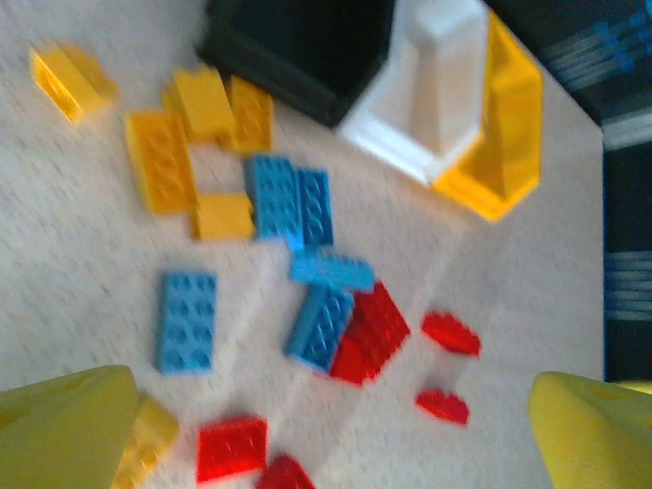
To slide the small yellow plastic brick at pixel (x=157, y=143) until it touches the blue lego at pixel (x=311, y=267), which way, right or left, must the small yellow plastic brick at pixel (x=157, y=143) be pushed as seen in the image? right
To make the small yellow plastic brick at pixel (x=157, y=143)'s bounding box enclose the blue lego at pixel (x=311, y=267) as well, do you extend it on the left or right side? right
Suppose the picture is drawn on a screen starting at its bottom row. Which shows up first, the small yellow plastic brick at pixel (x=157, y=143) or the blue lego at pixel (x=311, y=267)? the blue lego
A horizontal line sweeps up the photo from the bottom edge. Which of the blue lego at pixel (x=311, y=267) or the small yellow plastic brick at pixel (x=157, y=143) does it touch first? the blue lego
